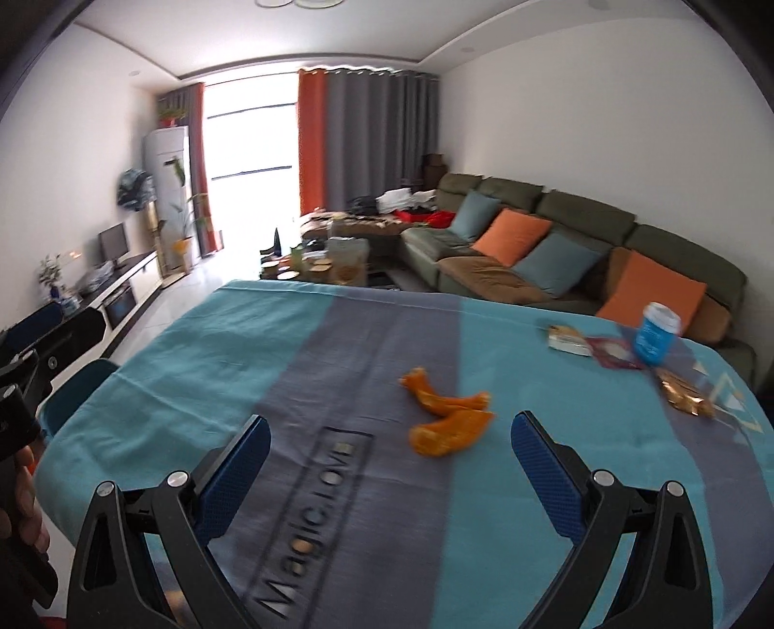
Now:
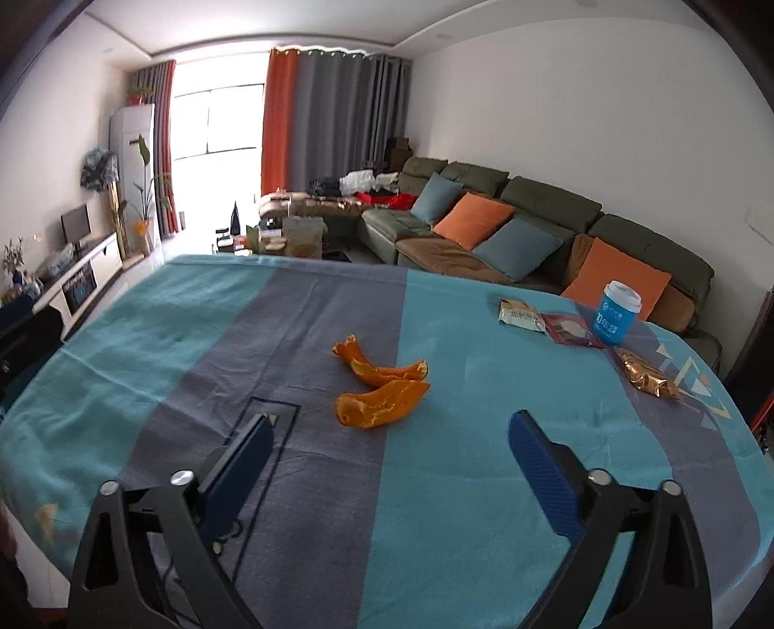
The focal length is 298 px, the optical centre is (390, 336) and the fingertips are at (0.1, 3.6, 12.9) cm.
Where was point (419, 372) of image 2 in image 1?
[481, 402]
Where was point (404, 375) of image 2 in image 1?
[468, 405]
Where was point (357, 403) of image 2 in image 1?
[428, 433]
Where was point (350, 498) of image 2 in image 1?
[424, 519]
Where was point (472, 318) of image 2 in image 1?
[525, 345]
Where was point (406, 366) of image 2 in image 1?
[469, 396]
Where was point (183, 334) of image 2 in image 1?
[247, 363]
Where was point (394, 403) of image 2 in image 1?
[461, 432]
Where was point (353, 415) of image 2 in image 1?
[426, 444]
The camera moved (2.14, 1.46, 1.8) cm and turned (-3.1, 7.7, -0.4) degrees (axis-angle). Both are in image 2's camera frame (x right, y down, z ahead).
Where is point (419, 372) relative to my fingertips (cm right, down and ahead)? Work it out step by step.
Same point in image 1: (481, 402)
Lens distortion: too large to triangulate
Depth by eye ≈ 22.4 cm
Right of the camera = (x - centre x) × depth / focal length = (419 - 390) × 22.4 / 298 = 2.2 cm
Down from the camera = (y - centre y) × depth / focal length = (372 - 336) × 22.4 / 298 = 2.7 cm
Offset = (right, down, depth) - fingertips = (2.2, 2.7, 22.4) - (0.1, 3.6, 12.9) = (2.1, -0.9, 9.5) cm
Is that point where the fingertips would close? no
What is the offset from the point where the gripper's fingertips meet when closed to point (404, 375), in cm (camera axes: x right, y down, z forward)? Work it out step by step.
Same point in image 1: (468, 405)
Lens distortion: too large to triangulate
Depth by eye ≈ 22.3 cm
Right of the camera = (x - centre x) × depth / focal length = (404 - 390) × 22.3 / 298 = 1.0 cm
Down from the camera = (y - centre y) × depth / focal length = (375 - 336) × 22.3 / 298 = 2.9 cm
Offset = (right, down, depth) - fingertips = (1.0, 2.9, 22.3) - (0.1, 3.6, 12.9) = (0.9, -0.7, 9.4) cm
Is that point where the fingertips would close? no
